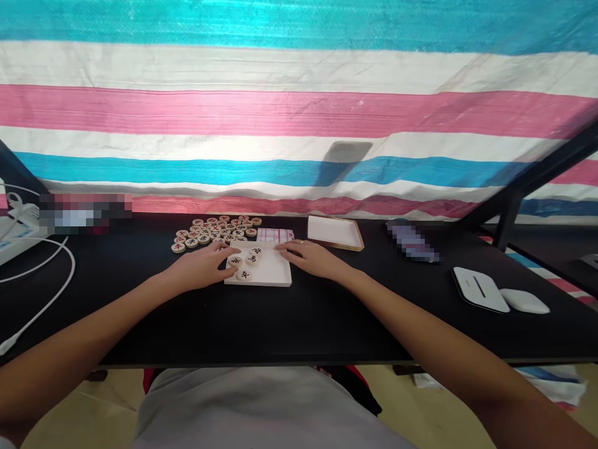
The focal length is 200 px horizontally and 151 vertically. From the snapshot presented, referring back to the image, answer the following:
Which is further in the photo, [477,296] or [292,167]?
[477,296]

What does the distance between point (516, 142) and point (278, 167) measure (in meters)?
0.437

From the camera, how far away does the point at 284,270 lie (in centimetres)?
38.4

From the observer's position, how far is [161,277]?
0.234 meters

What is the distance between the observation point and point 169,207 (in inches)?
17.64

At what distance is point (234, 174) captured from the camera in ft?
1.277

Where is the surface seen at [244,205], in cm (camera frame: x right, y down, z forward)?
(-14.1, -6.5, 49.4)

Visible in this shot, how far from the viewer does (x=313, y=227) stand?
0.535 m

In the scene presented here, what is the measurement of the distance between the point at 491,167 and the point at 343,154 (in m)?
0.336

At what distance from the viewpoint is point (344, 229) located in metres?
0.558

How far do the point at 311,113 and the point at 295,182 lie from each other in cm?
16.2

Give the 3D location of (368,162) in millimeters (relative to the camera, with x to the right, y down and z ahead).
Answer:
(135, -170, 461)

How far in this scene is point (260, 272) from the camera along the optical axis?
35.9cm

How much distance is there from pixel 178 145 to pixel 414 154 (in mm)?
450

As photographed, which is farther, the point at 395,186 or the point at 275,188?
the point at 395,186

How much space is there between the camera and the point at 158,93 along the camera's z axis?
0.240 metres

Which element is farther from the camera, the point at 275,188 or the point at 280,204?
the point at 280,204

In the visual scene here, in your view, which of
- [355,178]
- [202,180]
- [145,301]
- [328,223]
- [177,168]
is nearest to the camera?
[145,301]

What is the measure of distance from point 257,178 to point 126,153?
250mm

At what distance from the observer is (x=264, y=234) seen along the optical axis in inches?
18.33

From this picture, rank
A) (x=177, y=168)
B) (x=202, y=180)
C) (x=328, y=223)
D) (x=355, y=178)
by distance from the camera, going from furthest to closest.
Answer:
1. (x=328, y=223)
2. (x=355, y=178)
3. (x=202, y=180)
4. (x=177, y=168)

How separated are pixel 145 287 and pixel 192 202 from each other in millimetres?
298

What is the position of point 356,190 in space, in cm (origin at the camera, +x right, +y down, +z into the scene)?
(12.6, -10.7, 51.5)
